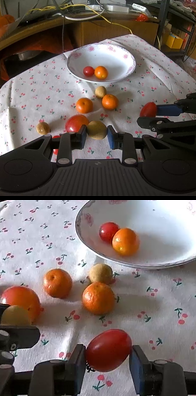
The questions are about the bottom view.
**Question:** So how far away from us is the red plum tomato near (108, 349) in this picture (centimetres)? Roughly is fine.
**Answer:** 13

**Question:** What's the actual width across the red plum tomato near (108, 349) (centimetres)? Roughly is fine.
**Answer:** 3

